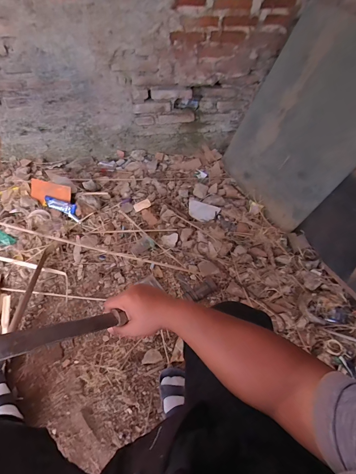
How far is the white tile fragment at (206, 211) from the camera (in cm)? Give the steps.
Opposite edges: (188, 202), (219, 212)
True size ≈ 16.2 cm
Size in pixels = √((219 - 188)² + (212 - 202)²) = 33 px
Focal length ≈ 260 px
Distance from the camera = focal length × true size / size in pixels = 260 × 16.2 / 33 = 127.6 cm
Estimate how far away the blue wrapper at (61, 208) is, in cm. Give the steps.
Opposite edges: (45, 200), (79, 219)
True size ≈ 17.2 cm
Size in pixels = √((79 - 45)² + (219 - 200)²) = 39 px
Distance from the camera = focal length × true size / size in pixels = 260 × 17.2 / 39 = 114.7 cm
